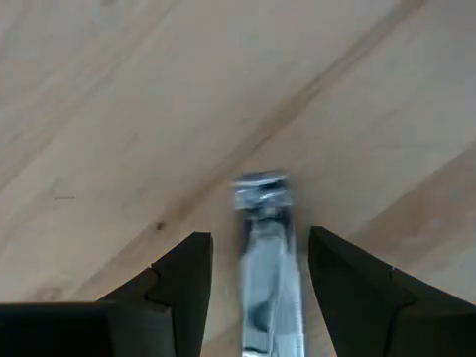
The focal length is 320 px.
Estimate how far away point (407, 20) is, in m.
0.098
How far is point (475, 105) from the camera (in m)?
0.100
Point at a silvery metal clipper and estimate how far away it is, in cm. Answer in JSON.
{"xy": [263, 263], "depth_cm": 10.9}
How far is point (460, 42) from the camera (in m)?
0.097
